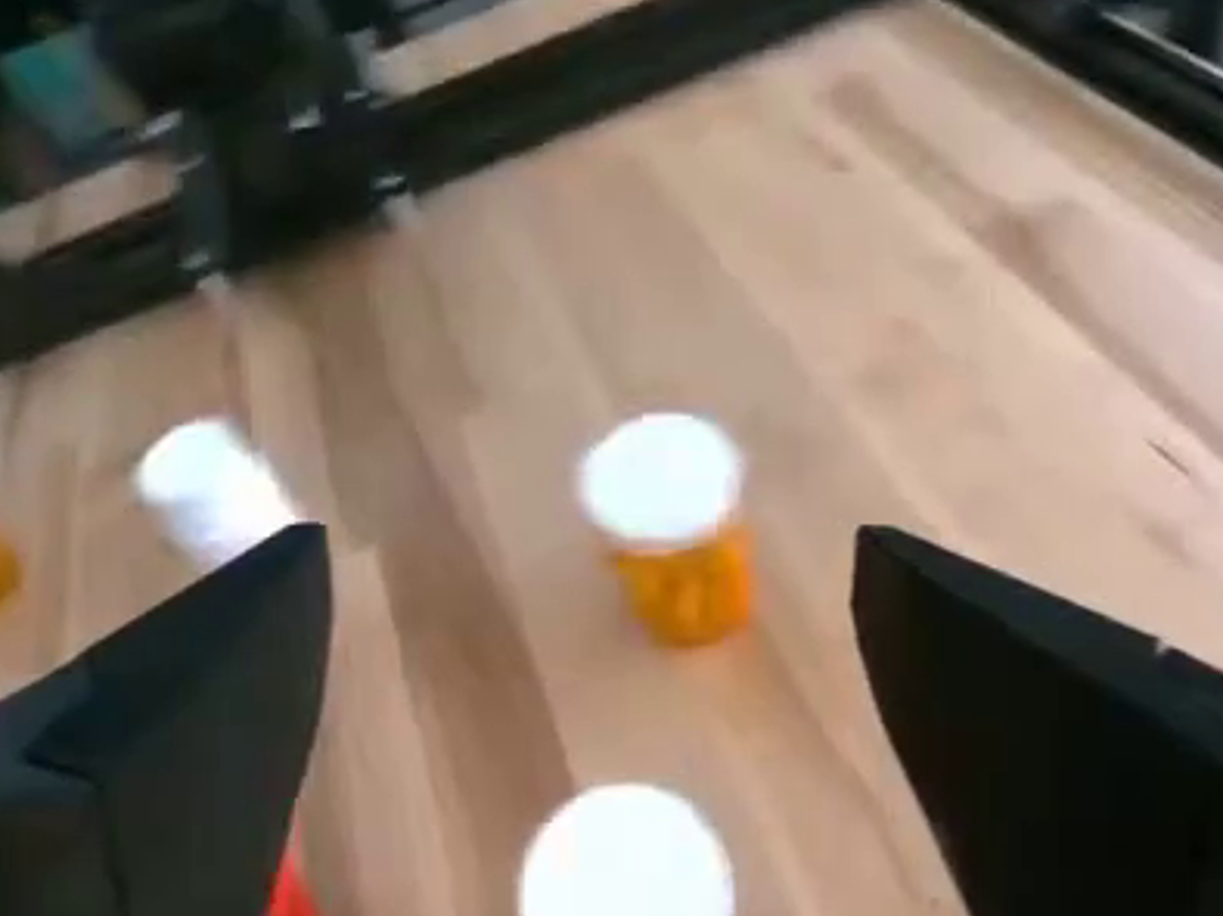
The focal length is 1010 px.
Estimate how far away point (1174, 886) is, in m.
0.062
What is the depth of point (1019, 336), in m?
0.364
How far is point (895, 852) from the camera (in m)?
0.262
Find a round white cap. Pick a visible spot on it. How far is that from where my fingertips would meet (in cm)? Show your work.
Where the fingertips would meet: pixel (610, 560), depth: about 10.9 cm
Round white cap: pixel (628, 880), depth: about 21.3 cm
Forward = object depth - fingertip depth = 21.3 - 10.9 = 10.4 cm
Right of the fingertips: about 1.4 cm
Down from the fingertips: about 8.6 cm
Total distance = sqrt(forward^2 + right^2 + down^2) = sqrt(10.4^2 + 1.4^2 + 8.6^2) = 13.6 cm
